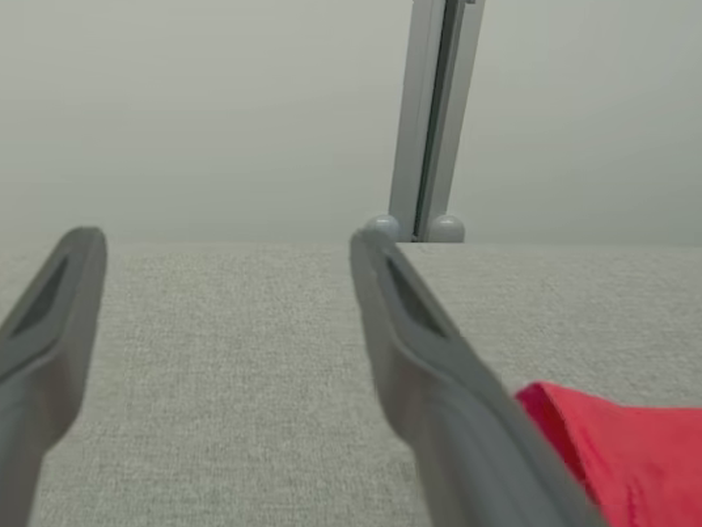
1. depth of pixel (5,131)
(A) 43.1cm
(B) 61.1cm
B
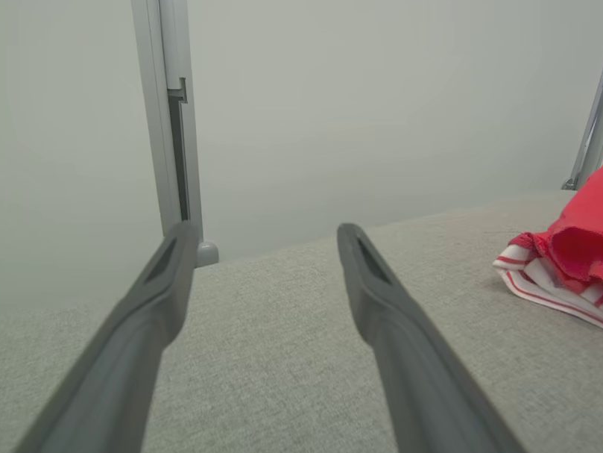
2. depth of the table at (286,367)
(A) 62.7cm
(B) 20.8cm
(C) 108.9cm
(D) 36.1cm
B
